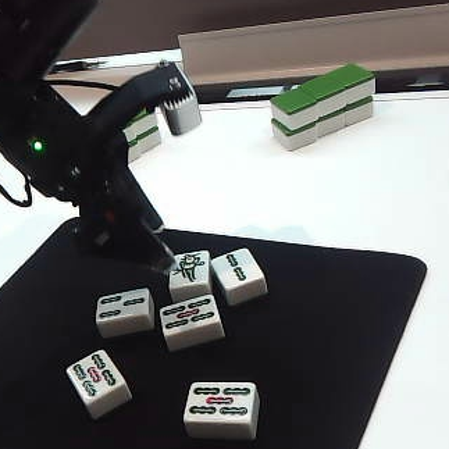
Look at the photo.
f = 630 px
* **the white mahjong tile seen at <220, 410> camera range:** 0.398 m
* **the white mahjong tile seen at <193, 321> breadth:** 0.042 m
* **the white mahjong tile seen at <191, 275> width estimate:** 0.034 m
